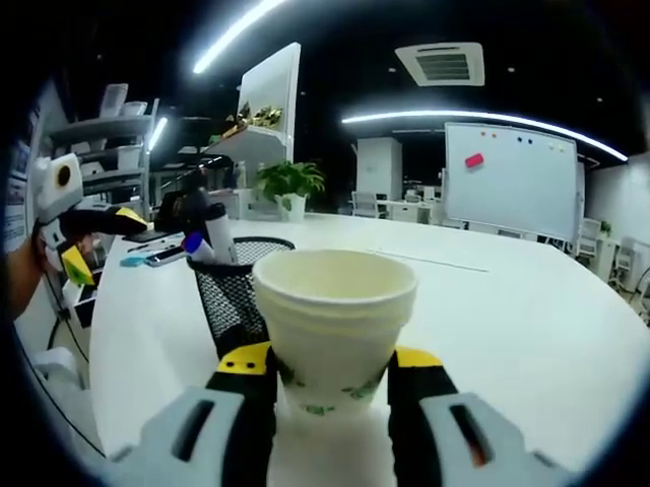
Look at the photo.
How long would a straight line from the point at (198, 111) to the point at (413, 189) be?
A) 11.14 m
B) 5.62 m
C) 2.84 m
B
Determine the distance from the point at (204, 134) to the point at (326, 136).
A) 1.46 m
B) 2.57 m
C) 4.51 m
C
Could you figure out which of the point at (413, 189) and the point at (505, 260) is farther away?
A) the point at (413, 189)
B) the point at (505, 260)
A
Looking at this photo, what's the depth of the point at (426, 145)?
A) 0.72 m
B) 5.04 m
C) 1.38 m
D) 2.64 m
B
